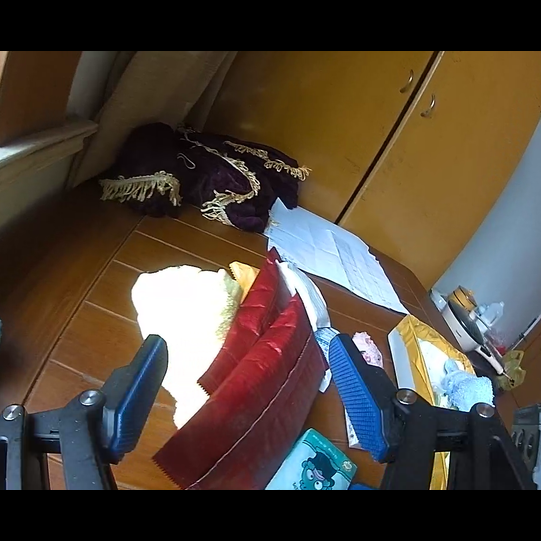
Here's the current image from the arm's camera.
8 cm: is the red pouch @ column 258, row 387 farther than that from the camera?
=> Yes
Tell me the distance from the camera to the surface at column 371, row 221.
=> In camera coordinates, the surface at column 371, row 221 has a depth of 72.0 cm.
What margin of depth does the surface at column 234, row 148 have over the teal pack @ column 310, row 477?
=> The depth gap between the teal pack @ column 310, row 477 and the farther surface at column 234, row 148 is 36.6 cm.
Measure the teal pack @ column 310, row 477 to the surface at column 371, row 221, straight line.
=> The teal pack @ column 310, row 477 and the surface at column 371, row 221 are 66.1 cm apart.
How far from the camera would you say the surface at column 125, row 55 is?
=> Relative to the camera, the surface at column 125, row 55 sits at a depth of 23.9 cm.
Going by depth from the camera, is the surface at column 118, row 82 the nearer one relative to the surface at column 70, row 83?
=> No
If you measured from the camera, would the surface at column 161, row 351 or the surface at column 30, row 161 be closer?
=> Between the surface at column 161, row 351 and the surface at column 30, row 161, the one closer to the camera is the surface at column 161, row 351.
